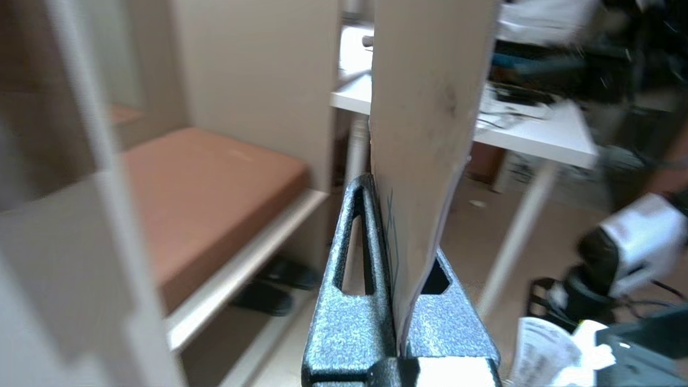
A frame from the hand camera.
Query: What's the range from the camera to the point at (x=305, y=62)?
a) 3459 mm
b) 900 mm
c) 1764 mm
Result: b
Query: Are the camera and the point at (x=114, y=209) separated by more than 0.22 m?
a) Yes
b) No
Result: a
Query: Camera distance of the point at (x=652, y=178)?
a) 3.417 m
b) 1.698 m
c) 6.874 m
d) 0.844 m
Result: b
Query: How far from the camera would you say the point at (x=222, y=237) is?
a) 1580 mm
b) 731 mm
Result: b
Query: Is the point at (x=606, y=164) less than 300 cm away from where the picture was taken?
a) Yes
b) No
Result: a
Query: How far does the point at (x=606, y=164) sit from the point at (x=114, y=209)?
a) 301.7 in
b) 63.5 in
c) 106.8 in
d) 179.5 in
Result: c
